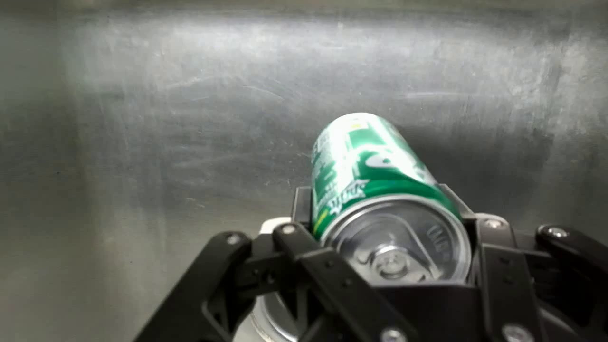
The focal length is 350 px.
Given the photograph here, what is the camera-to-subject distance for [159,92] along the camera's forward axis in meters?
0.259

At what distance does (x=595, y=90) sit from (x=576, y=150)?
3.8 cm

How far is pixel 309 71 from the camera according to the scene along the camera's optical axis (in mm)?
240

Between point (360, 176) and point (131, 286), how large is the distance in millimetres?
270

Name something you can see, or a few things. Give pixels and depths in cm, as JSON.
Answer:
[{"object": "basin floor", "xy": [190, 156], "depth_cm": 27.3}]

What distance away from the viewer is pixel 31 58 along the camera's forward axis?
0.690ft

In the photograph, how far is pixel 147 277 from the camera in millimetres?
313

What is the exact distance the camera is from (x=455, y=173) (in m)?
0.246

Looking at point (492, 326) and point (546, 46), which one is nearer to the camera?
point (492, 326)

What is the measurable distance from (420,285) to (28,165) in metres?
0.236

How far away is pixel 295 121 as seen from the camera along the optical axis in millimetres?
253

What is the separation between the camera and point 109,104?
10.15 inches

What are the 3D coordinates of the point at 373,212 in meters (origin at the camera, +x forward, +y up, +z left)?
(0.126, -0.015, -0.024)

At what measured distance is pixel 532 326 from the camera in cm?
7.2

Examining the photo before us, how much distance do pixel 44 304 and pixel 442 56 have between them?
31.0cm

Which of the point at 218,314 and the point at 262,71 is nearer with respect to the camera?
the point at 218,314

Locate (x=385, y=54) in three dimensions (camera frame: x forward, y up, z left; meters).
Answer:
(0.229, 0.077, -0.052)
